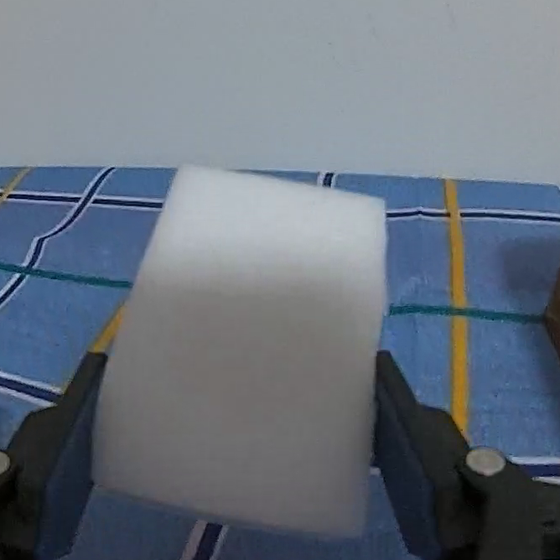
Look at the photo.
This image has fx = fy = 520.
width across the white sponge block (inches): 2
